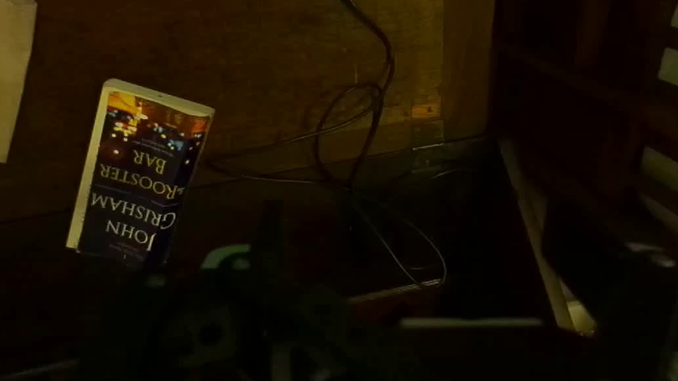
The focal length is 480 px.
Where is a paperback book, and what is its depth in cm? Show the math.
Pixel: (145, 178)
Edges: (84, 162), (186, 192)
Size in the image = √((186 − 84)² + (192 − 162)²) = 106 px
Real size ≈ 10.4 cm
Depth = focal length × real size ÷ size in the image = 480 × 10.4 ÷ 106 = 47.1 cm
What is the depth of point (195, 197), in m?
0.56
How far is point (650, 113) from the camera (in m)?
0.45
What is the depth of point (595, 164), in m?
0.53
